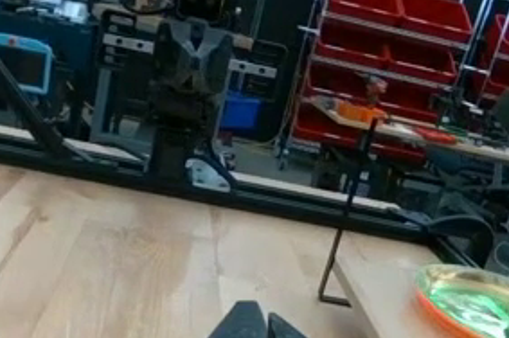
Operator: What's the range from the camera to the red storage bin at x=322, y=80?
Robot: 3888 mm
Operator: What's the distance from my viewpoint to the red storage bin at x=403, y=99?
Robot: 3815 mm
